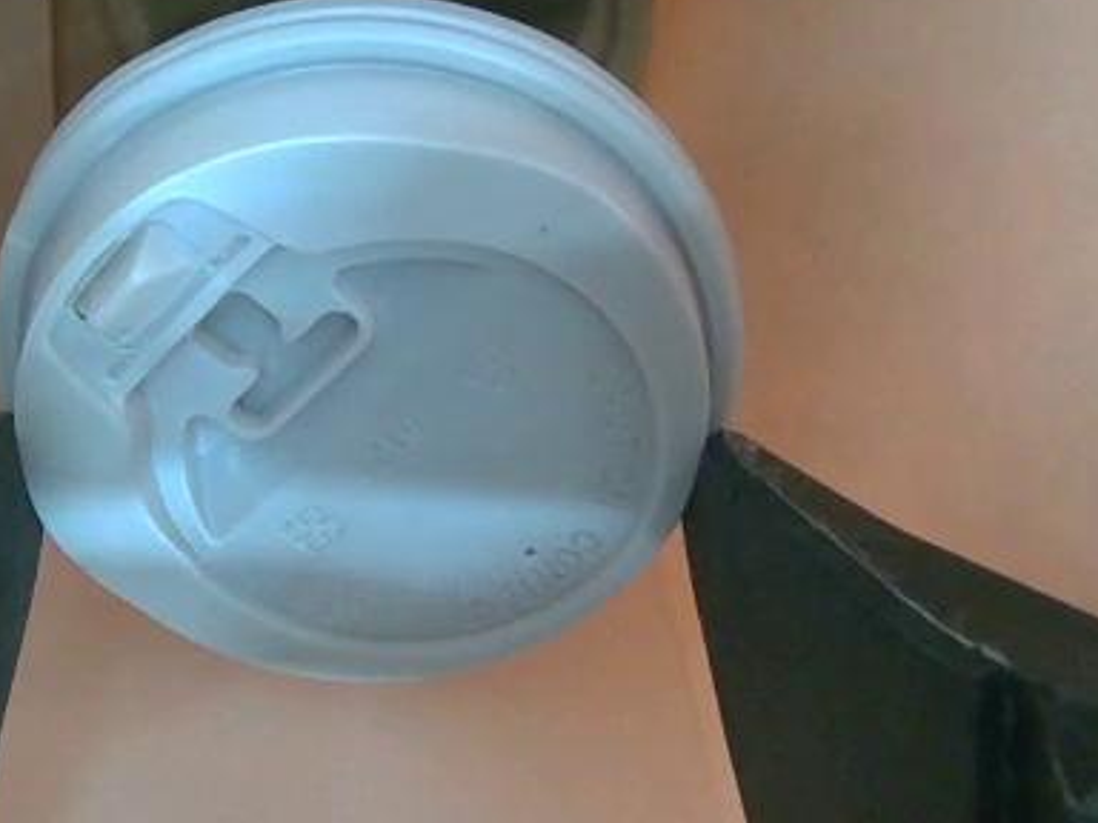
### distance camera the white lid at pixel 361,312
The depth is 12.6 centimetres.

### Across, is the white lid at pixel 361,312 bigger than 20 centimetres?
No.

